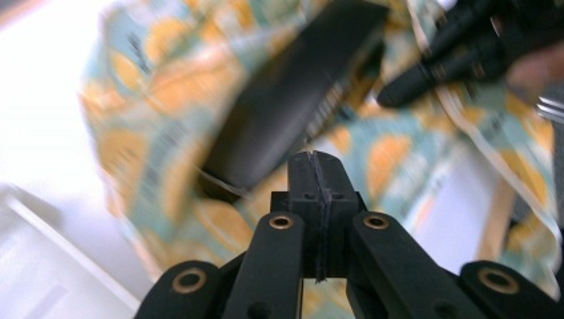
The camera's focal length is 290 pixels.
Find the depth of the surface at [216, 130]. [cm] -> 16.7 centimeters or so.
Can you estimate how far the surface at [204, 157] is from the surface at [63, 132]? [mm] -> ~167 millimeters
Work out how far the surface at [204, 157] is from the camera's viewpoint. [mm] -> Somewhere near 158 millimeters.
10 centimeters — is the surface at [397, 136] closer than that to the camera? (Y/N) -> N
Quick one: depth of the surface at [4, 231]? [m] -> It's 0.187 meters away.
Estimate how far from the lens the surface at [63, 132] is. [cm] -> Roughly 24.3 centimeters.
